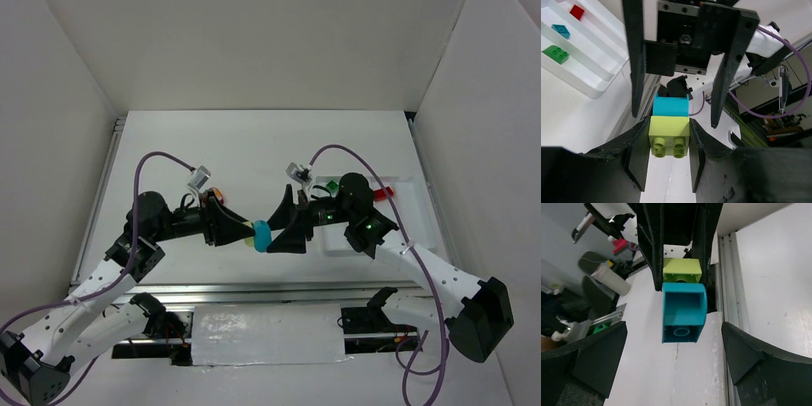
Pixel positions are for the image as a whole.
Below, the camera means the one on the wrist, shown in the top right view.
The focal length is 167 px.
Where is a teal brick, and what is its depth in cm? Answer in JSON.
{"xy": [671, 105], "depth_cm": 14.7}
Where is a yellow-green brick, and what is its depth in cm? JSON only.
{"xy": [669, 134], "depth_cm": 12.6}
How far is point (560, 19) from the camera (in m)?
0.488
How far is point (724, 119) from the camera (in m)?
0.944
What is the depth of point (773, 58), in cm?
43.1
